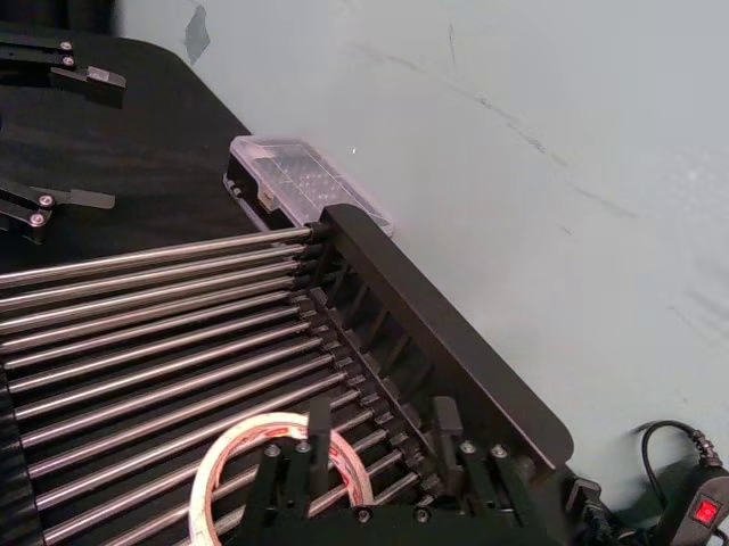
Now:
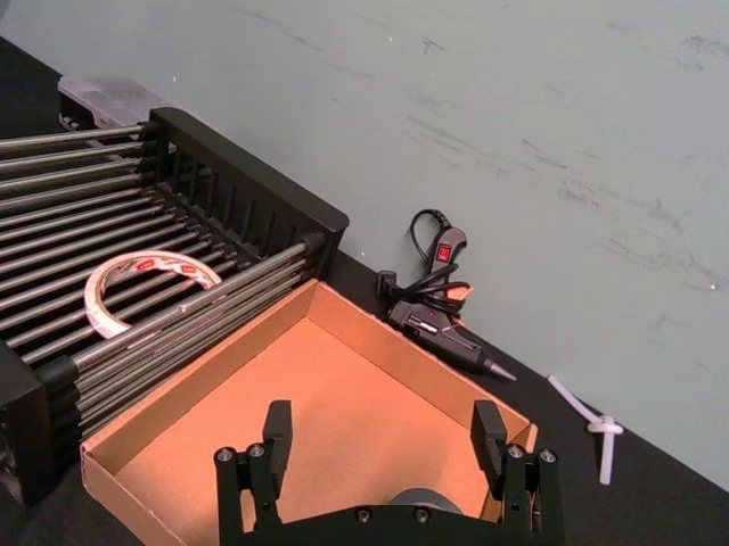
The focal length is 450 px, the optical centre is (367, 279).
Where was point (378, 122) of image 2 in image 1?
[629, 279]
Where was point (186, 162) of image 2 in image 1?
[353, 278]
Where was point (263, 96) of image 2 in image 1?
[460, 198]
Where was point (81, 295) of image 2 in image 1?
[190, 474]
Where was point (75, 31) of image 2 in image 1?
[262, 81]
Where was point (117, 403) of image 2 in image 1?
out of view
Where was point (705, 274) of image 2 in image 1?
out of view
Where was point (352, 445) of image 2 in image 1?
out of view
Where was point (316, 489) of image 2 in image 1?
out of view
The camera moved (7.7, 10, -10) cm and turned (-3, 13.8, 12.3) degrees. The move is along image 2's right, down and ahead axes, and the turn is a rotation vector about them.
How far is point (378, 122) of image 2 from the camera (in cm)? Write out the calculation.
Match in image 1: (629, 279)
Lens distortion: small
Corrected for the turn = (629, 279) rotated by (3, -13.8, -12.3) degrees = (493, 217)
Parallax in x = 493 - 378 = 115 px
Pixels from centre = 493 - 367 = 126 px
Depth = (focal length * move right - pixels from centre * move ahead) / parallax = (450 * 7.7 - 126 * (-10)) / 115 = (3465 - (-1260)) / 115 = 4725 / 115 = 41.1 cm
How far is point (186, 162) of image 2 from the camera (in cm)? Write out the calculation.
Match in image 1: (353, 278)
Lens distortion: small
Corrected for the turn = (353, 278) rotated by (3, -13.8, -12.3) degrees = (240, 269)
Parallax in y = 269 - 162 = 107 px
Pixels from centre = 269 - 279 = -10 px
Depth = (focal length * move down - pixels from centre * move ahead) / parallax = (450 * 10 - (-10) * (-10)) / 107 = (4500 - 100) / 107 = 4400 / 107 = 41.1 cm
